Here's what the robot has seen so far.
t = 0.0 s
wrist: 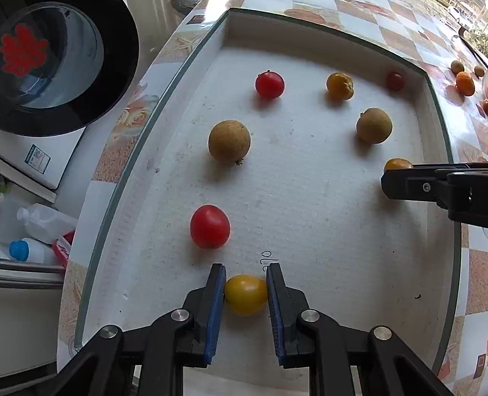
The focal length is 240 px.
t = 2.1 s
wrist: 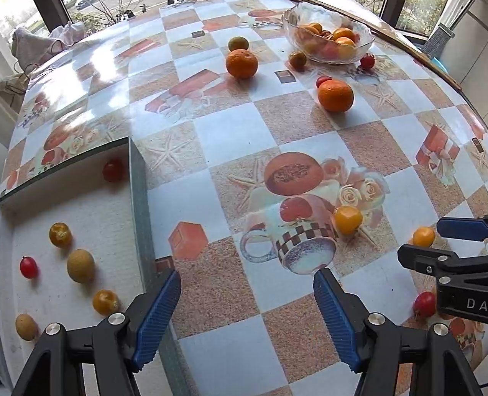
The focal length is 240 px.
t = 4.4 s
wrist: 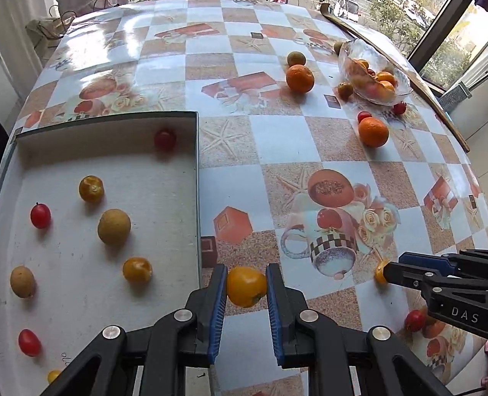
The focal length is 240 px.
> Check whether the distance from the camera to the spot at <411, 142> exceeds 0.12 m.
yes
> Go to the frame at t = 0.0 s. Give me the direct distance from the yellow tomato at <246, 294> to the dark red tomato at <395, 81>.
Approximately 0.231 m.
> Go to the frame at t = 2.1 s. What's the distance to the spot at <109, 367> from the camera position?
Maybe 0.047 m.
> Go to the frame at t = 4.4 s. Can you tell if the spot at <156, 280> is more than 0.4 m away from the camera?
no
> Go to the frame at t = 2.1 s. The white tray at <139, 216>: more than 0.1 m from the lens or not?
yes
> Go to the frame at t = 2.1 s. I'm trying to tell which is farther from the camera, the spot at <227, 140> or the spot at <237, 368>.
The spot at <227, 140> lies farther out.
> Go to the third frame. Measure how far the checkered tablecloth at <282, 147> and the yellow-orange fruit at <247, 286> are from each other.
Looks like 0.161 m.
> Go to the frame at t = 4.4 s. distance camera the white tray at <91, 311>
I'd estimate 0.140 m.
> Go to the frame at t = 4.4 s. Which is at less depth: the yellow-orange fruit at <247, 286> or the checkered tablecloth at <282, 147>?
The yellow-orange fruit is the nearer one.
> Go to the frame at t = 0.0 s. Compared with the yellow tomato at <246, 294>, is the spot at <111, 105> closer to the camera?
no
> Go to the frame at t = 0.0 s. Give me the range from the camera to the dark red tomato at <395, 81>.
The dark red tomato at <395, 81> sits about 0.177 m away.
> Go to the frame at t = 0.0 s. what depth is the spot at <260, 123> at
0.162 m from the camera.
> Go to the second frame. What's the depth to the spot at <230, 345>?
0.147 m or so.
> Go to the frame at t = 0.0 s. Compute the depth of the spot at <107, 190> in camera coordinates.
Roughly 0.149 m from the viewpoint.
